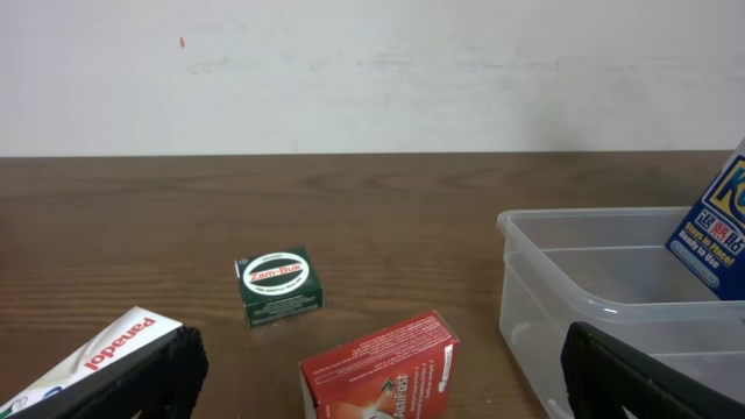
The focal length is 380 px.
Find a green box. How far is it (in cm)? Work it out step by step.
Position in the image: (281, 285)
Opposite edges: (241, 294), (317, 277)
Apparent size = sqrt((317 - 241)^2 + (294 - 277)^2) = 78 px
Real size ≈ 6.3 cm
Depth = focal length * real size / apparent size = 380 * 6.3 / 78 = 30.7 cm
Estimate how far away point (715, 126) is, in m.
0.642
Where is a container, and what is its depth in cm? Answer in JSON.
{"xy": [594, 272], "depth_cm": 29.3}
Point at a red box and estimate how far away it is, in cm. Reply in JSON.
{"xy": [378, 378], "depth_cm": 19.5}
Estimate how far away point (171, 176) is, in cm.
53.3
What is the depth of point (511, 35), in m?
0.543
